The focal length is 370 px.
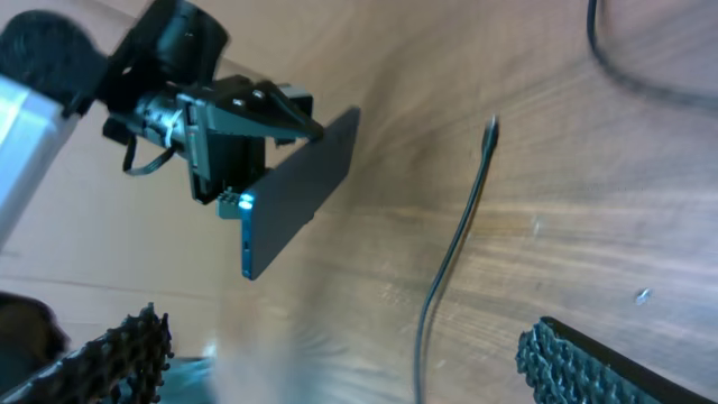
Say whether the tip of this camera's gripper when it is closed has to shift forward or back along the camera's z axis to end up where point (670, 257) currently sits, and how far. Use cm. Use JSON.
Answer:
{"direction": "forward", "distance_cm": 8.6}

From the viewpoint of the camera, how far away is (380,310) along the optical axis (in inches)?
14.76

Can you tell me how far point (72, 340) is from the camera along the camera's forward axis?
80.9 centimetres

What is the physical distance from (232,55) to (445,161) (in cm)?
77.2

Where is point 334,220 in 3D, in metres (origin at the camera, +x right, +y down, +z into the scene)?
(-0.029, 0.028, 0.503)

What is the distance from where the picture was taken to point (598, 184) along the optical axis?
0.710ft

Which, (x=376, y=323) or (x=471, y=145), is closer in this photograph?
(x=471, y=145)

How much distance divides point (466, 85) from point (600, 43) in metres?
0.115

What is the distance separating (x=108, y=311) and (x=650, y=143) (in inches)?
39.95

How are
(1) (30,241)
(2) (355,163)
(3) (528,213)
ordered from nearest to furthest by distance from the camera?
(3) (528,213), (2) (355,163), (1) (30,241)

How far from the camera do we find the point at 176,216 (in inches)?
35.37

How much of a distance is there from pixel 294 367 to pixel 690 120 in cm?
51.4

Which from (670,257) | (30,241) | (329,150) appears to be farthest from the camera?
(30,241)

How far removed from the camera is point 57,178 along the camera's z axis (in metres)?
0.788

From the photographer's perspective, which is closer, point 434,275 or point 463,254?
point 463,254

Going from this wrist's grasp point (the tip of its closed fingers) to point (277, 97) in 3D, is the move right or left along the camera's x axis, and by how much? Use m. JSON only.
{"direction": "left", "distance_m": 0.058}

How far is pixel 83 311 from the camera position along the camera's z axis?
0.812 m

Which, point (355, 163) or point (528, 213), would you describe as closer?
point (528, 213)

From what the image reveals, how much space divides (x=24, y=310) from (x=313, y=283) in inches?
12.27

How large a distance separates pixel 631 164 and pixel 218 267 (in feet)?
3.033

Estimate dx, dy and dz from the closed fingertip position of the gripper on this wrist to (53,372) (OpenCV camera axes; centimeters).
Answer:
(-5.3, -0.5, -3.2)

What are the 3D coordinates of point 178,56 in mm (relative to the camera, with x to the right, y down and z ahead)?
(-156, -127, 319)

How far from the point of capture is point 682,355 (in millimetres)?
170

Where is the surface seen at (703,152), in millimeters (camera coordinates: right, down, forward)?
(171, -24, 177)

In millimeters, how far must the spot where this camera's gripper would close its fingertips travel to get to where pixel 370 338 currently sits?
307

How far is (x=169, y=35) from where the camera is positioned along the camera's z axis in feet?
1.033

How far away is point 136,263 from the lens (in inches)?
34.02
